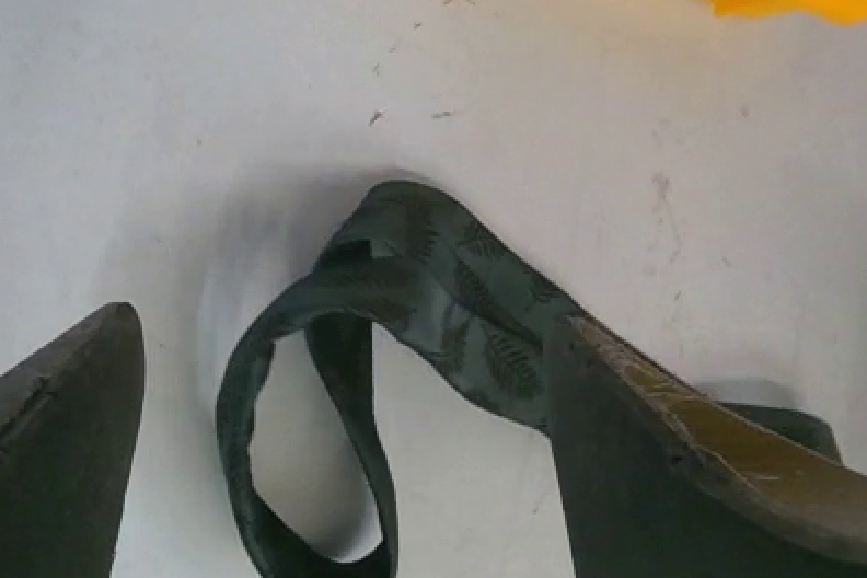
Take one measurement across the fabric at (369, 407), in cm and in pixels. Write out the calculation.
True span ~ 15.0 cm
Edge pixels: (245, 547), (509, 251)
Span in pixels = sqrt((509 - 245)**2 + (547 - 251)**2) = 397 px
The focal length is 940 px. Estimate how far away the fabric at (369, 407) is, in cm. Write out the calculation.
Depth = focal length * true span / span in pixels = 940 * 15.0 / 397 = 35.5 cm
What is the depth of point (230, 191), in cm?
33.8
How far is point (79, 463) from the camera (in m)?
0.117
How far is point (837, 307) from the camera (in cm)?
49.4
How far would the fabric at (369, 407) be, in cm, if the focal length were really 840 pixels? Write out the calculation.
Depth = focal length * true span / span in pixels = 840 * 15.0 / 397 = 31.7 cm
